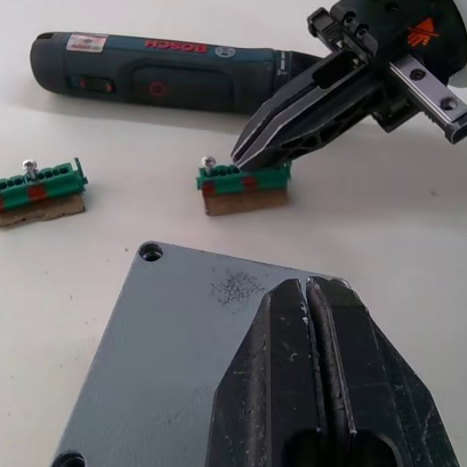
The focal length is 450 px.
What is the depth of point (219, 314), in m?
0.14
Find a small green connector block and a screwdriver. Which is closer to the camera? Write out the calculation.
Small green connector block: pixel (62, 180), depth ≈ 21.6 cm
Screwdriver: pixel (115, 69), depth ≈ 24.3 cm
Depths: 21.6 < 24.3
Closer: small green connector block
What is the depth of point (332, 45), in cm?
20.1
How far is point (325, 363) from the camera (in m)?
0.07
